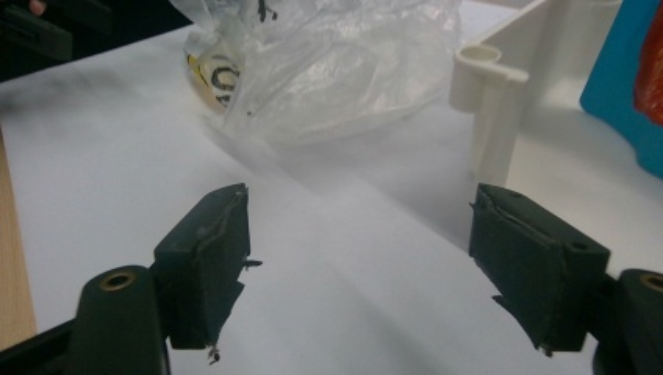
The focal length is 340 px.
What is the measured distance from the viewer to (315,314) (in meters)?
0.158

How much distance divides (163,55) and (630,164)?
1.445 ft

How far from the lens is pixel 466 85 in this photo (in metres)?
0.146

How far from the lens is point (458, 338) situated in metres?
0.144

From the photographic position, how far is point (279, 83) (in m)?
0.247

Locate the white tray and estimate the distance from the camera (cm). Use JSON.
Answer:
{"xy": [488, 110], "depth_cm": 14.2}

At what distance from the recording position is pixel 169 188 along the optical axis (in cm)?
22.8

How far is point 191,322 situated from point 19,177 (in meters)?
0.275

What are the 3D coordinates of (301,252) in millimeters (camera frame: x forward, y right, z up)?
(183, -16, -35)

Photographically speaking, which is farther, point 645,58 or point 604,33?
point 604,33

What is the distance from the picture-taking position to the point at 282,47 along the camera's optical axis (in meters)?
0.253

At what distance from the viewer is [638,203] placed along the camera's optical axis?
0.590 ft

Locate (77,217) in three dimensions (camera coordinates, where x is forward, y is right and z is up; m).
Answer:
(0.216, -0.162, -0.020)

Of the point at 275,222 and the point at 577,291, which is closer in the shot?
the point at 577,291

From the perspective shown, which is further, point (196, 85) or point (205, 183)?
point (196, 85)

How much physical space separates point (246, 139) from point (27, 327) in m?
0.163

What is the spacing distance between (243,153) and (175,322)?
0.614 feet

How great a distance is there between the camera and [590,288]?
66 millimetres

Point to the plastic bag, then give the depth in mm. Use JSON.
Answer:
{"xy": [336, 71], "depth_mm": 256}
